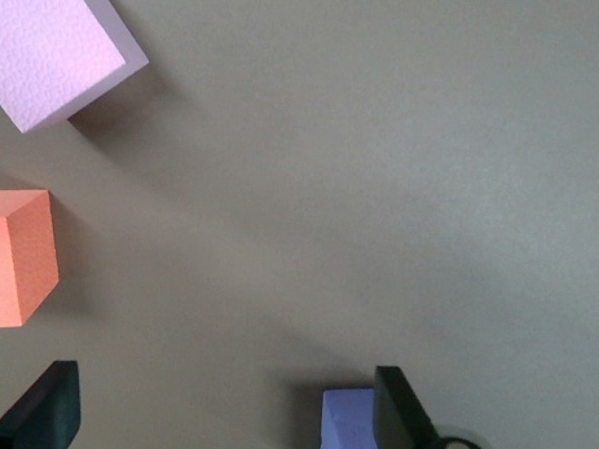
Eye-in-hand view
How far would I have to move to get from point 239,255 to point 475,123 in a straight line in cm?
The distance is about 16.4 centimeters.
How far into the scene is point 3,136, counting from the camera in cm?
Its depth is about 27.7 centimeters.
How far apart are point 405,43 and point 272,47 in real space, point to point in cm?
I get 7.7 centimeters.
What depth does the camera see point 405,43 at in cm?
Around 28.8 centimeters.
